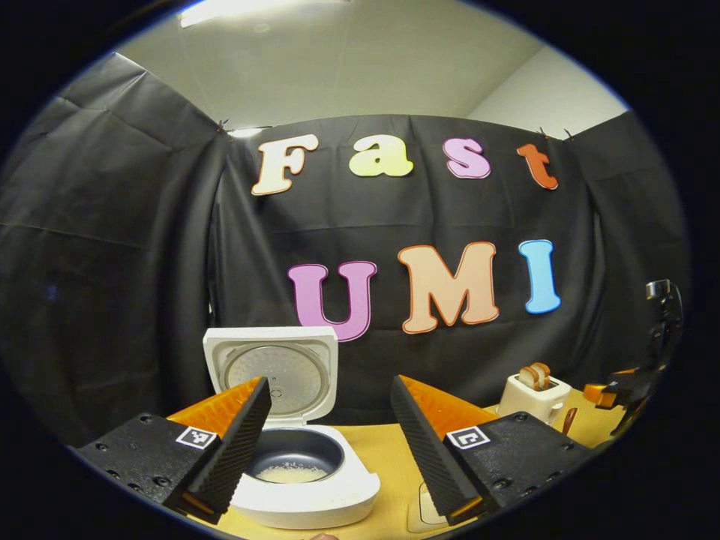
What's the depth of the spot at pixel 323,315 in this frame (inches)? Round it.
31 inches.
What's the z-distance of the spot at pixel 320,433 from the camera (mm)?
379 millimetres.
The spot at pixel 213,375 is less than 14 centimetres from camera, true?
No.
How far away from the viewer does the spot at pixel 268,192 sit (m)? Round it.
0.86 metres.
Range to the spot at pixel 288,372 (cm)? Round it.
40 centimetres.
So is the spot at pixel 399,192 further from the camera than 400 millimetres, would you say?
Yes.
